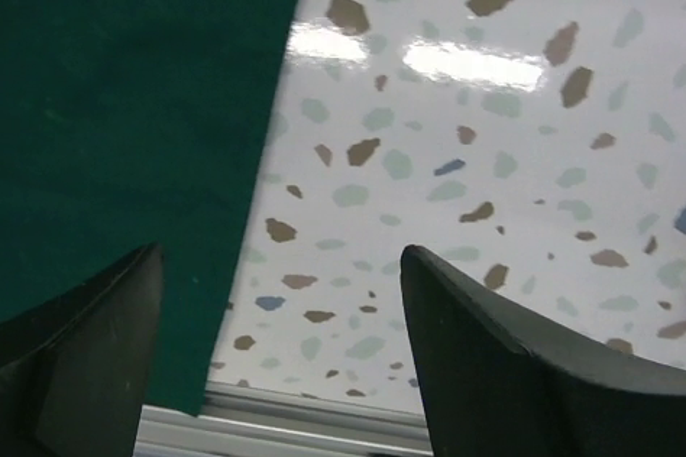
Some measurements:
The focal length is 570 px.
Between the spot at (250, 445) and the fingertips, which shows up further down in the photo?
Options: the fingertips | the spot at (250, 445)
the spot at (250, 445)
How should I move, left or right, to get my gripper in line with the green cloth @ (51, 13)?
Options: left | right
left
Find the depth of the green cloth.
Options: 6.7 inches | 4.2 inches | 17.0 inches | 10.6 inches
10.6 inches
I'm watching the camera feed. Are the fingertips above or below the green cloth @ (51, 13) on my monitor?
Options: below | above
below
